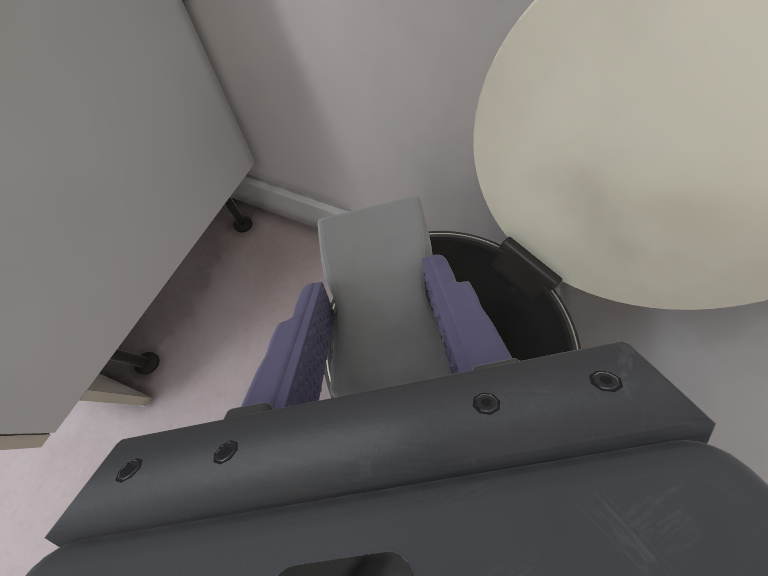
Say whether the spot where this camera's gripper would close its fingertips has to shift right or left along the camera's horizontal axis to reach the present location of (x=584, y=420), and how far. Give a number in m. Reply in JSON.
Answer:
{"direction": "right", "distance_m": 0.035}

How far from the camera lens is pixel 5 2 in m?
0.261

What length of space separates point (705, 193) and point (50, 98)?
55.0 cm

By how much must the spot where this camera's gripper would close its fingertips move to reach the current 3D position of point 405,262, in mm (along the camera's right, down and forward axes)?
(14, -12, 4)

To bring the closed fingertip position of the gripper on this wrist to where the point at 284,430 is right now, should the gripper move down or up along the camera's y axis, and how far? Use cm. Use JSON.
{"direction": "down", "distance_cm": 2.8}

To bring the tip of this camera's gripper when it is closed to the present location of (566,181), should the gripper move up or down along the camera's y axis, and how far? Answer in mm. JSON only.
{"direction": "up", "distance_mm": 86}

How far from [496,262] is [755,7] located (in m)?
0.244

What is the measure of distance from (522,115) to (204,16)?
0.425 m

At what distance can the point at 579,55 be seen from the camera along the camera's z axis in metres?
0.201

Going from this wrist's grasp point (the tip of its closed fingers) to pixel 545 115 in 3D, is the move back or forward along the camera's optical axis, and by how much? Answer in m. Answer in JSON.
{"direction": "forward", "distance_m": 0.085}

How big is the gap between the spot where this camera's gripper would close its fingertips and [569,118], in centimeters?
19.6

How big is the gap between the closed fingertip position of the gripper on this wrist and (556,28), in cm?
20.5

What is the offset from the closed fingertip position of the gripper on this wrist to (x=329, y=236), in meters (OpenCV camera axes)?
(-0.026, -0.028, 0.019)

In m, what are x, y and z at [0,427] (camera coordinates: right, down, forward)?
(-0.446, 0.162, 0.369)

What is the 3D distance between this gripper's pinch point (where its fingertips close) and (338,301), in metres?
0.020

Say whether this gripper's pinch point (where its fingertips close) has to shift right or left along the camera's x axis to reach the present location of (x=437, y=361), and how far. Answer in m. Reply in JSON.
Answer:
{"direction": "right", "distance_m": 0.026}

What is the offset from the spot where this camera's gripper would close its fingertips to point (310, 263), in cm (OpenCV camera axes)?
(-16.3, -5.5, 56.5)

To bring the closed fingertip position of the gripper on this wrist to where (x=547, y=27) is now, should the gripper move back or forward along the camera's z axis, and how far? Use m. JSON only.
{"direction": "forward", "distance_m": 0.052}

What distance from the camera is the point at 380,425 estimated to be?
58 millimetres

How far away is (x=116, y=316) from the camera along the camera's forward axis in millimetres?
461
